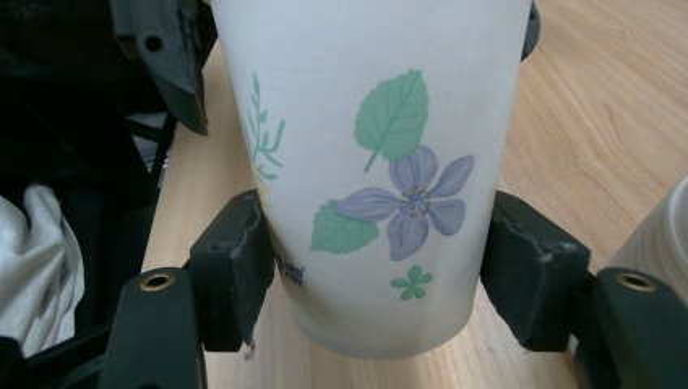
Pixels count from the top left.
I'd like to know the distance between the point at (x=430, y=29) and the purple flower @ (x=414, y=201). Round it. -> approx. 3 centimetres
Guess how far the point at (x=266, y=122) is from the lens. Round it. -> approx. 6 centimetres
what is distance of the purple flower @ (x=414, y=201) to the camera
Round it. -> approx. 7 centimetres
